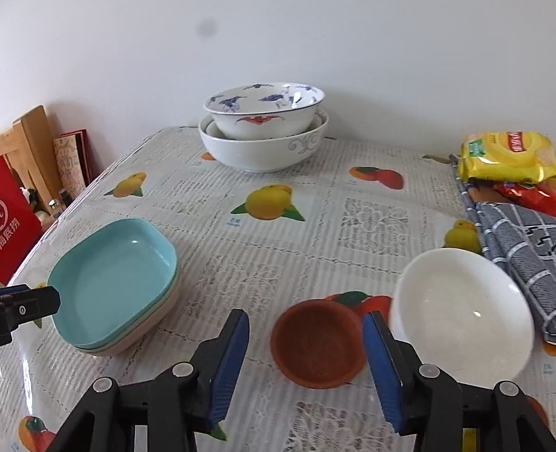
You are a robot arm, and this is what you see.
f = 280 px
Operator: what is distance of the white bowl at pixel 459,308 to the camera
Robot: Approx. 19.8 centimeters
Operator: Who is nearer to the camera, the spot at 366,408 or the spot at 170,433?
Robot: The spot at 170,433
Operator: What's the distance to the small brown dish at pixel 317,347 from the camera position?
Robot: Approx. 20.0 centimeters
Operator: camera distance: the spot at 194,236 less than the spot at 203,330? True or false?
Robot: False
Operator: which one closer to camera, the spot at 281,423 or the spot at 136,240?
Robot: The spot at 281,423
Operator: The white bowl at pixel 459,308 from the spot at 136,240, distance?
Robot: Approx. 33.7 centimeters
Operator: Find the distance between the spot at 170,433 and the small brown dish at pixel 317,347.
Robot: Approx. 16.7 centimeters
